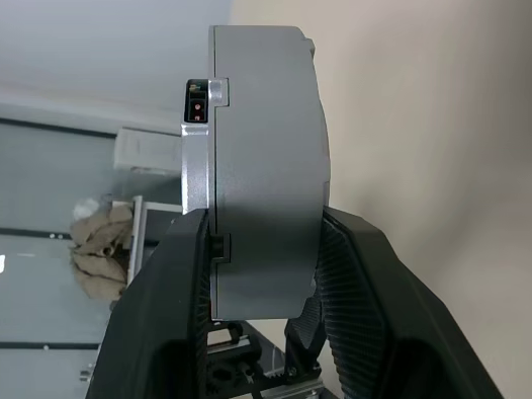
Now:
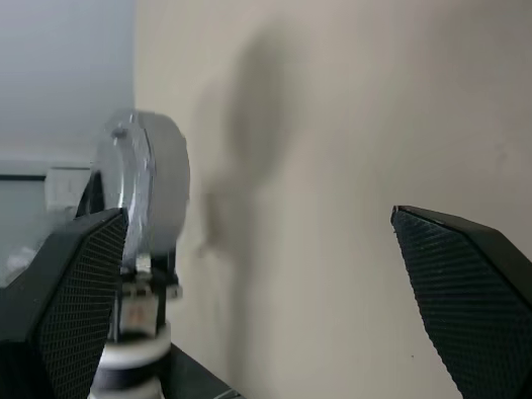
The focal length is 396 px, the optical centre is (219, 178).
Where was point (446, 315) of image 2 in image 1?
on the gripper
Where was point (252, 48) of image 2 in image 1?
[395, 45]
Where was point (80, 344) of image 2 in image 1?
on the gripper
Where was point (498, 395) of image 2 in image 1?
on the gripper
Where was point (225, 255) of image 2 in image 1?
hidden
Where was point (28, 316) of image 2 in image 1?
on the gripper
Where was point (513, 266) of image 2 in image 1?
on the gripper
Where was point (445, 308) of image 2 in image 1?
on the gripper
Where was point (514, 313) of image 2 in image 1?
on the gripper
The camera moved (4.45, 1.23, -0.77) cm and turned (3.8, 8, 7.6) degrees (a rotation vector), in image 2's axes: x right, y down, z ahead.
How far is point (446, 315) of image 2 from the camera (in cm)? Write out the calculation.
Match in image 1: it moves with the camera, so can't triangulate
Estimated depth ≈ 7.9 cm
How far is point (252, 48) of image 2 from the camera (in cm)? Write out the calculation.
Match in image 1: (395, 45)
Lens distortion: small
Without the rotation = (395, 45) rotated by (-3.8, -8, -7.6) degrees = (314, 62)
Shift in x = 314 - 252 = 62 px
Pixels from centre = 314 - 219 = 95 px
Depth = (focal length · move right - pixels from centre · move ahead) / shift = (396 · 4.45 - 95 · (-0.77)) / 62 = (1762.2 - (-73.15)) / 62 = 1835.35 / 62 = 29.6 cm
